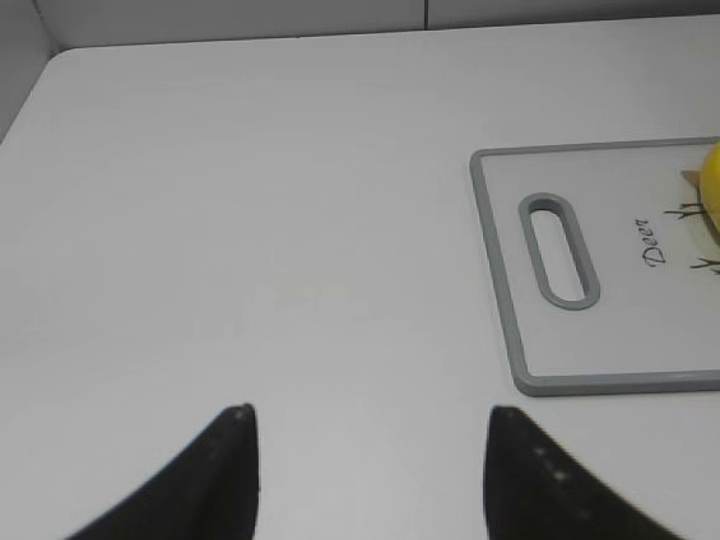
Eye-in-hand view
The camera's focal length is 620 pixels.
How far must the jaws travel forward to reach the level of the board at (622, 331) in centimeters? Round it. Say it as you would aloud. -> twenty-six centimetres
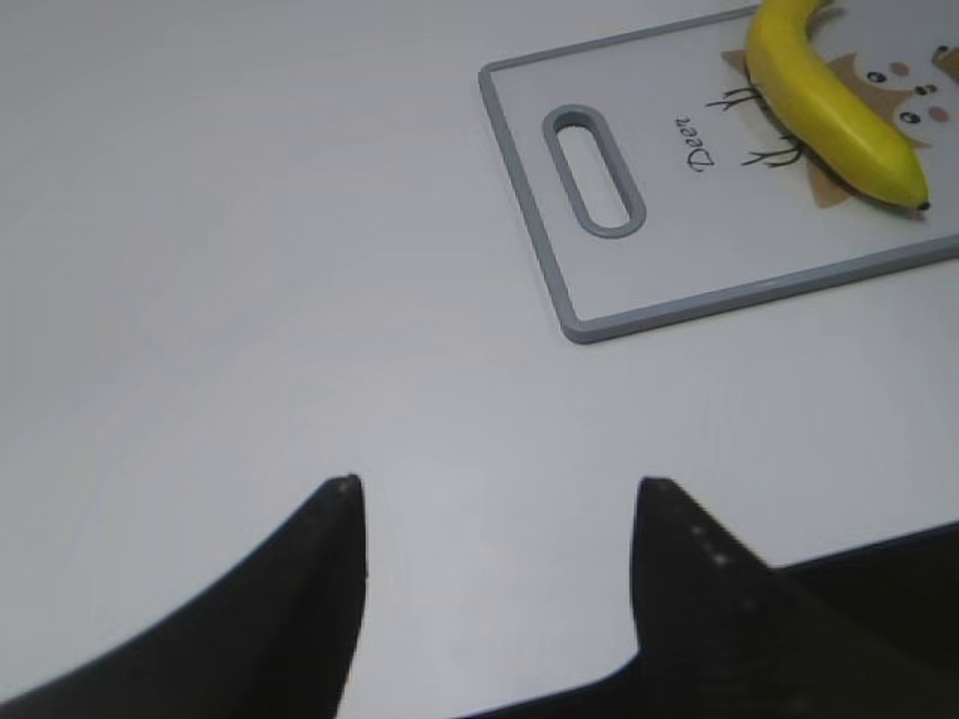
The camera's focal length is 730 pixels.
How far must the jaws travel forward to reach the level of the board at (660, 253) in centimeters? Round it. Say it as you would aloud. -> twenty-nine centimetres
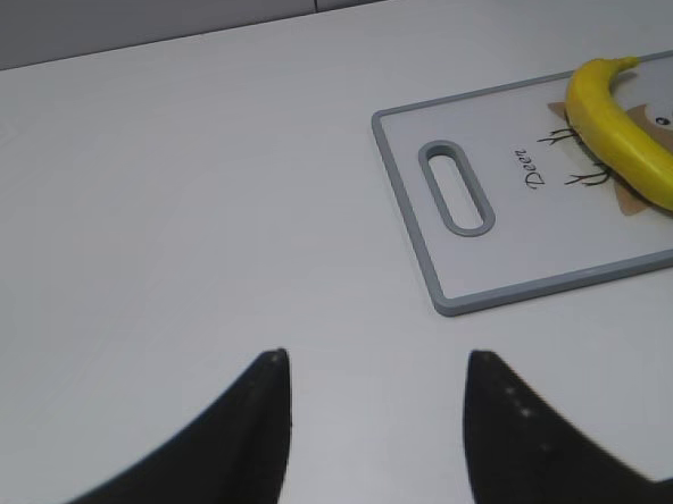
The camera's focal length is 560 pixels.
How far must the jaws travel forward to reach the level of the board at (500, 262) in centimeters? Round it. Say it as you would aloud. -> twenty-seven centimetres
